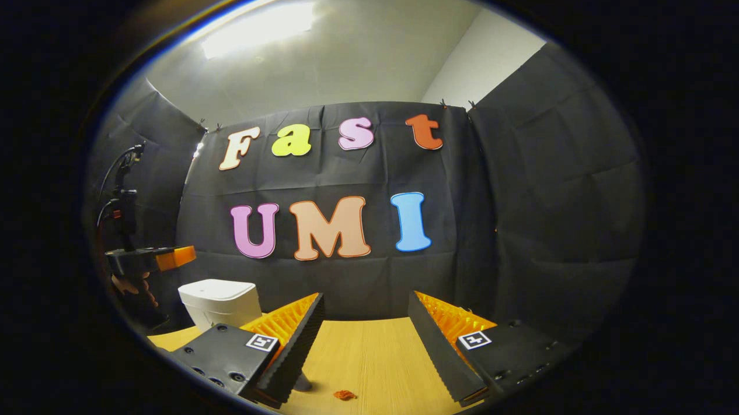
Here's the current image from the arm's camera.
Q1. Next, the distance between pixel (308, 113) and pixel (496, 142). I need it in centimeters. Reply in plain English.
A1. roughly 126.2 cm

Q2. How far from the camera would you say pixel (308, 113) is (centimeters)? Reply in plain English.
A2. Approximately 117.0 cm.

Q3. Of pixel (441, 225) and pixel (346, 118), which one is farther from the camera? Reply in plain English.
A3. pixel (346, 118)

